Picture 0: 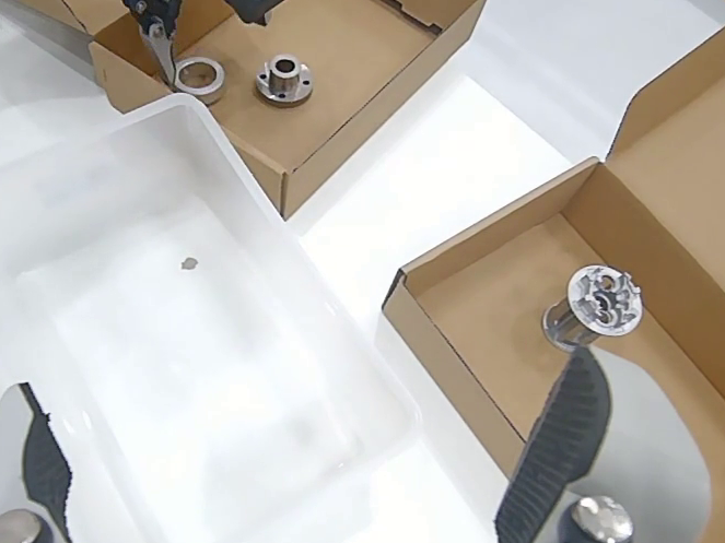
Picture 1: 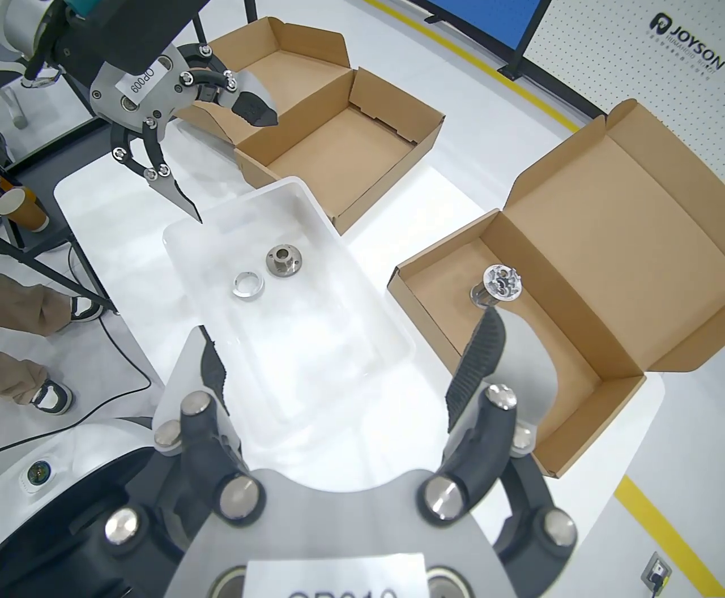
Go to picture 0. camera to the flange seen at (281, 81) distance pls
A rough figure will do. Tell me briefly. 480 mm.
